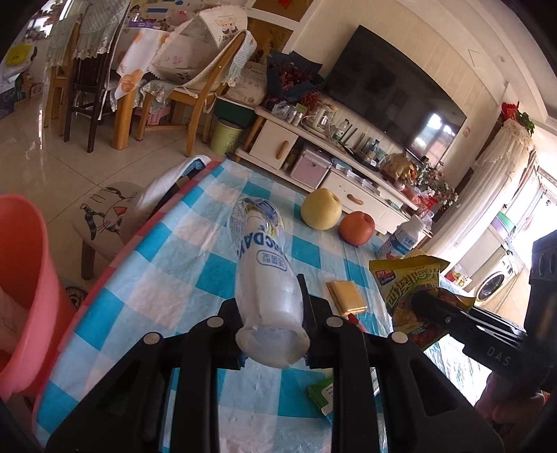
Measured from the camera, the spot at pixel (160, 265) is 21 centimeters away.
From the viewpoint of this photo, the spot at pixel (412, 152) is 148 centimeters away.
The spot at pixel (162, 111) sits 138 centimeters from the camera.
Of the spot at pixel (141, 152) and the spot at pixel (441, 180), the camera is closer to the spot at pixel (141, 152).
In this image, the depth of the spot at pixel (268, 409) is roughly 15 centimeters.
